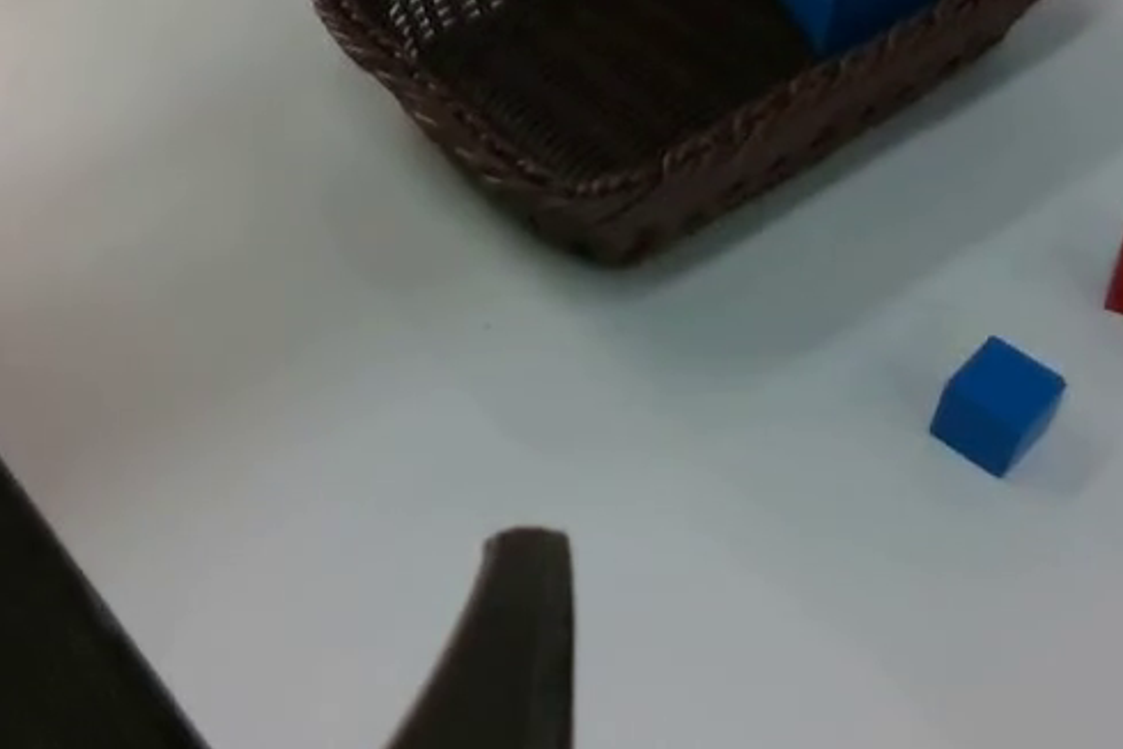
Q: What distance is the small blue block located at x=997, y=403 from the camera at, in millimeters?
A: About 450 millimeters from the camera.
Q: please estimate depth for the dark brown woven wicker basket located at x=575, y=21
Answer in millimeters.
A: Looks like 617 millimeters.
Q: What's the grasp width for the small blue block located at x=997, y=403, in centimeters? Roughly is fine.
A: Looks like 3 centimeters.
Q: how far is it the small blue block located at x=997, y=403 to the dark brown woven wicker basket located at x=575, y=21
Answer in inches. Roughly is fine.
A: Roughly 10 inches in a straight line.
